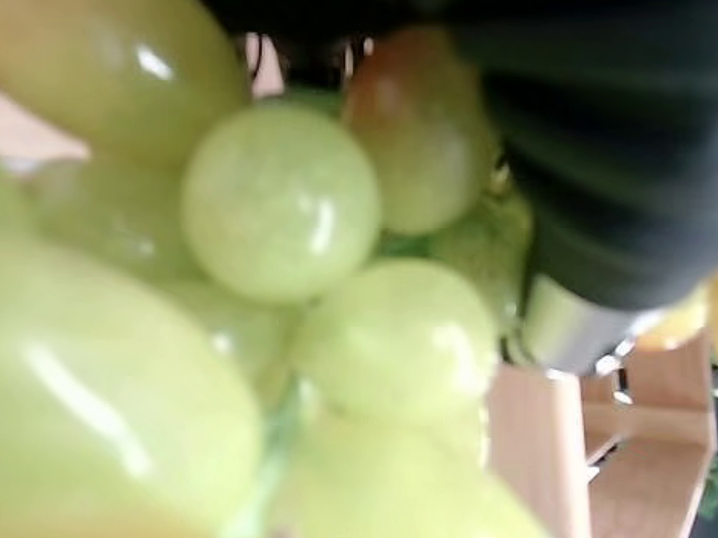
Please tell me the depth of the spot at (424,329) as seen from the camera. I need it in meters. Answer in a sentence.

The z-distance from the camera to the spot at (424,329) is 0.066 meters.

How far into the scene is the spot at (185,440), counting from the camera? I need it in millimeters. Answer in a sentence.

The z-distance from the camera to the spot at (185,440) is 55 millimeters.

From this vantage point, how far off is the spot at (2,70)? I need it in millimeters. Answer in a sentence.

The spot at (2,70) lies at roughly 67 millimeters from the camera.

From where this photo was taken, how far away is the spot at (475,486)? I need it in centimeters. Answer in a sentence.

The spot at (475,486) sits 6.5 centimeters from the camera.

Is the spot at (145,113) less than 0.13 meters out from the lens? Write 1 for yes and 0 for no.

1

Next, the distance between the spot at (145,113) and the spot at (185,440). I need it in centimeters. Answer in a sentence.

In the real scene, the spot at (145,113) and the spot at (185,440) are separated by 4.3 centimeters, point to point.

